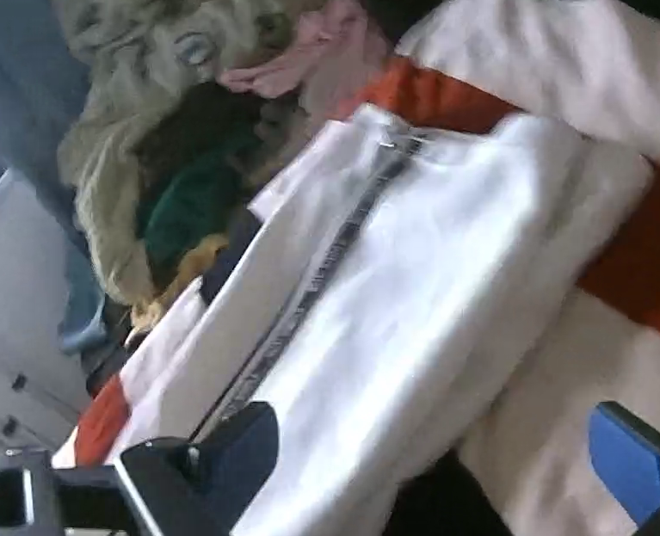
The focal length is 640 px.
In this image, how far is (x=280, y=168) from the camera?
1.165 metres

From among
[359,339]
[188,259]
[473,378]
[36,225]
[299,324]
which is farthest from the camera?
[36,225]

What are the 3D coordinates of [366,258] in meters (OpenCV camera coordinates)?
(0.023, -0.006, 0.411)

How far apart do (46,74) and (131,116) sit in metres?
0.344

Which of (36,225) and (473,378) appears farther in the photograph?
(36,225)

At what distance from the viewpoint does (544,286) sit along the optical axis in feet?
0.983

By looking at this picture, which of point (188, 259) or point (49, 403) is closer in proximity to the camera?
point (188, 259)

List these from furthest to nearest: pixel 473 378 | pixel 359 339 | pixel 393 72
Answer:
pixel 393 72
pixel 359 339
pixel 473 378

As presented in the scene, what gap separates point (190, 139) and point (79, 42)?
1.535 ft

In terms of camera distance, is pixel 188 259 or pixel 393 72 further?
pixel 188 259

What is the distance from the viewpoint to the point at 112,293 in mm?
1243

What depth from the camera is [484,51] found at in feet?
1.554

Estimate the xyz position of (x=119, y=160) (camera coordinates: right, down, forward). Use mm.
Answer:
(-425, -210, 1222)

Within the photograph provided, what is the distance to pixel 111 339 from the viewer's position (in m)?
1.317

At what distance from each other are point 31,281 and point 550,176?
154.3 cm

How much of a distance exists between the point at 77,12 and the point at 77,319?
2.328ft

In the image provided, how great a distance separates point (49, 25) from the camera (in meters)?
1.384

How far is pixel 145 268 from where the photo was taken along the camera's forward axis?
122.1cm

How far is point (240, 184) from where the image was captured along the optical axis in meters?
1.201

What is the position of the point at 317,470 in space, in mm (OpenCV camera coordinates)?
(-9, 105, 323)

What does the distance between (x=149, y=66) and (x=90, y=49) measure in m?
0.232

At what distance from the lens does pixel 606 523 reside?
0.208 meters

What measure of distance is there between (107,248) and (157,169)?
18.2 cm
